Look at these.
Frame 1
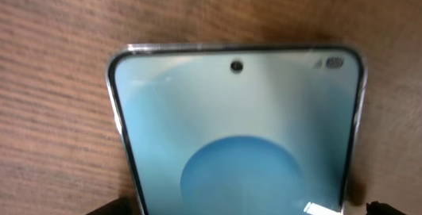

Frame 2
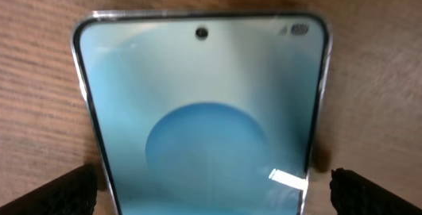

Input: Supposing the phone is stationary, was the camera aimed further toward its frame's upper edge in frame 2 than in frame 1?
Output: no
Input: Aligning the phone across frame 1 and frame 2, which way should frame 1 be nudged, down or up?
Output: up
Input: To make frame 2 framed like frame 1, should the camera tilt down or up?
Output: up
